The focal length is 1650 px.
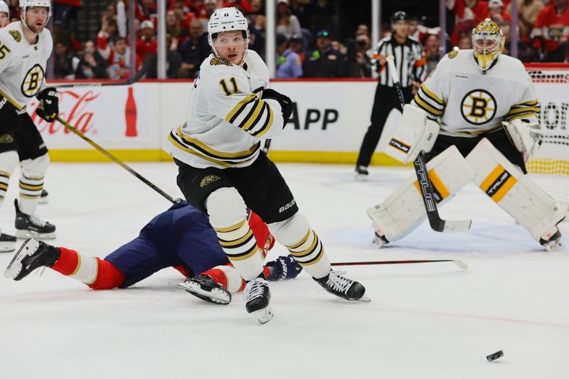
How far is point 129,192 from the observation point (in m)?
10.7

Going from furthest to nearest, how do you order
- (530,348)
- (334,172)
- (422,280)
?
1. (334,172)
2. (422,280)
3. (530,348)

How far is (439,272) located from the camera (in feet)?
20.3

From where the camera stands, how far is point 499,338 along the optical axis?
4422 mm

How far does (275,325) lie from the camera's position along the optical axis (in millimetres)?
4734

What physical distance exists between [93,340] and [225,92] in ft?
2.56

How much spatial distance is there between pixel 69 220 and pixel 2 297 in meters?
3.43

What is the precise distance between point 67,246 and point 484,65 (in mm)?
2028

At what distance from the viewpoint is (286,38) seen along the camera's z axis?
1441cm

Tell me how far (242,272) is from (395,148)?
2.40 m

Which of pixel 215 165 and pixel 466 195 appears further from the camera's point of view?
pixel 466 195

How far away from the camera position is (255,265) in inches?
192

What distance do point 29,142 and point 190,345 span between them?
139 inches

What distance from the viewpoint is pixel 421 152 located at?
7262 millimetres

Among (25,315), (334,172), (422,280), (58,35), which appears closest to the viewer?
(25,315)

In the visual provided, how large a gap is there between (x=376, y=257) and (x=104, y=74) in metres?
8.58

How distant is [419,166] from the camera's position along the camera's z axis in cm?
713

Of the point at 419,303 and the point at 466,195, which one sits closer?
the point at 419,303

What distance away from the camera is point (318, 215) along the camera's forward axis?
29.7 feet

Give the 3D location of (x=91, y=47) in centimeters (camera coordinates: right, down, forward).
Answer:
(-179, -132, 1529)

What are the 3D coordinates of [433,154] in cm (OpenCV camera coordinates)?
(68, -16, 749)

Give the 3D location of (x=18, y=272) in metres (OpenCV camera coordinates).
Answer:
(-0.81, 0.25, 5.04)

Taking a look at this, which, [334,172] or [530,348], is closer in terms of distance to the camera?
[530,348]
